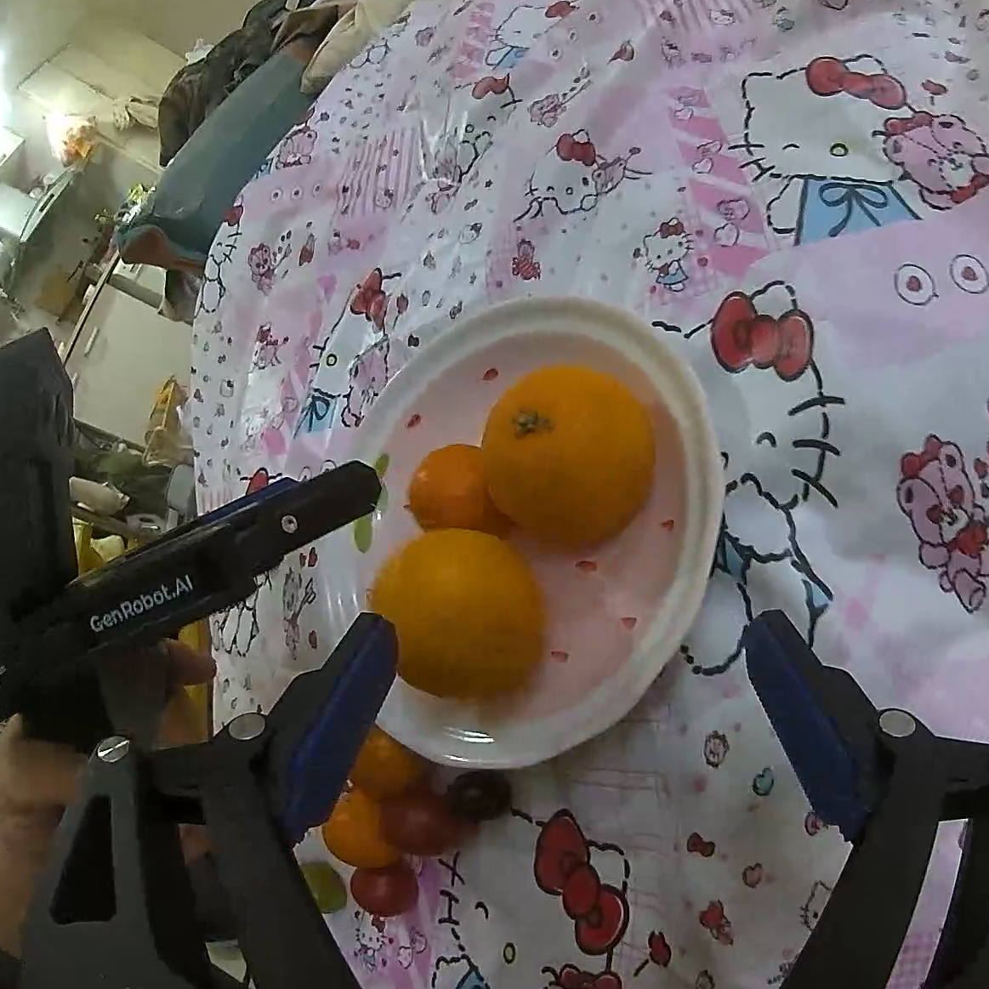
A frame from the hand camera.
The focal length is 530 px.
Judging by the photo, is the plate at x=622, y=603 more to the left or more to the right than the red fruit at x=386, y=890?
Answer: right
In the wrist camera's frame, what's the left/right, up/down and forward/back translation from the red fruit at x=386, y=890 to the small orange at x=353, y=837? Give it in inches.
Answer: left by 0.4 / up by 1.2 / forward by 0.1
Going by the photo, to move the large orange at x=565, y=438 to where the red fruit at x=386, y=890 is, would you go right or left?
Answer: left
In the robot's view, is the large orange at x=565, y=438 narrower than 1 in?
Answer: no
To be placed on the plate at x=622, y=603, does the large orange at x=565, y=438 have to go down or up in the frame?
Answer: down
